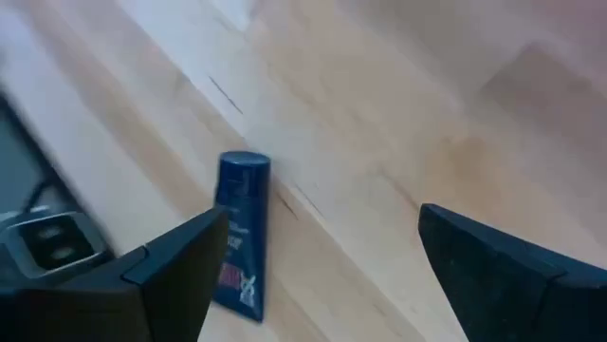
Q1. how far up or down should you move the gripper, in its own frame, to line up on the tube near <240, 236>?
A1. 1.6 in down

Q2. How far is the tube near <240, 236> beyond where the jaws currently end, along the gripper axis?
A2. Approximately 2.1 in

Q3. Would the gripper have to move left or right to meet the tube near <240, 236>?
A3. Left

